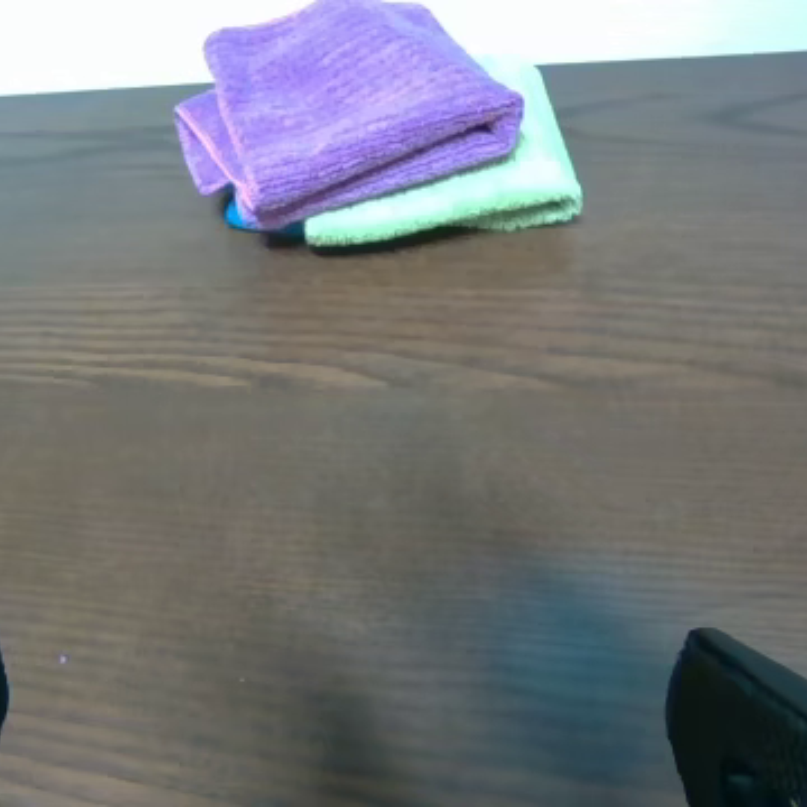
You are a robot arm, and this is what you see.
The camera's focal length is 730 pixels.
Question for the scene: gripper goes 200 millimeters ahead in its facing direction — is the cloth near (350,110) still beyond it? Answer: yep
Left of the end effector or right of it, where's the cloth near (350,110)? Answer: right
